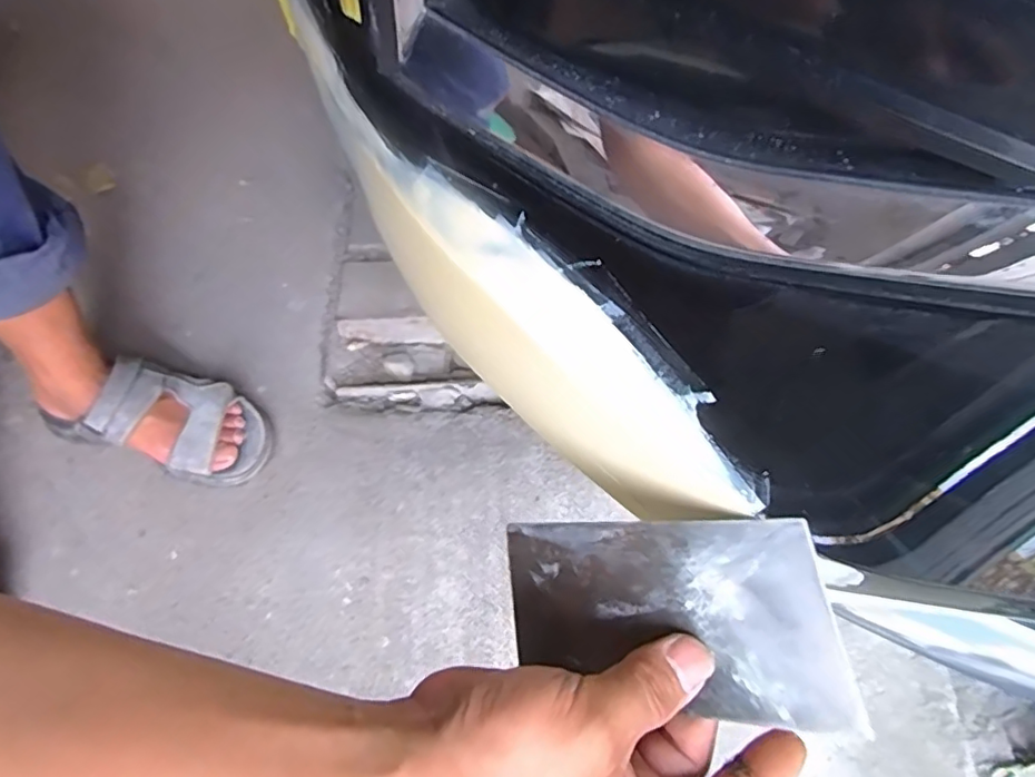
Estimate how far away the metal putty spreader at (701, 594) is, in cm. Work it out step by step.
Edge pixels: (514, 630), (839, 630)
Actual size ~ 12.8 cm
Size in pixels = 839 - 514 = 325 px
Focal length ~ 630 px
Distance = focal length * actual size / size in pixels = 630 * 12.8 / 325 = 24.8 cm
